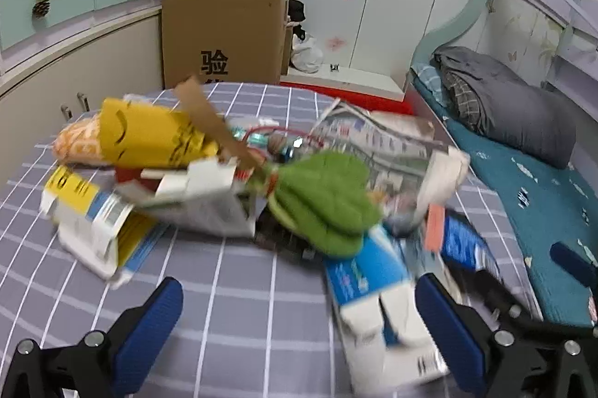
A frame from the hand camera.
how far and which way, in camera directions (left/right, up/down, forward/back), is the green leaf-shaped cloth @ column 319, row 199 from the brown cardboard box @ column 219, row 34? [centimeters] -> Right by 28.7 cm, down by 57.7 cm and back by 68.3 cm
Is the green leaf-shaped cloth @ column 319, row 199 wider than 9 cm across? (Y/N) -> N
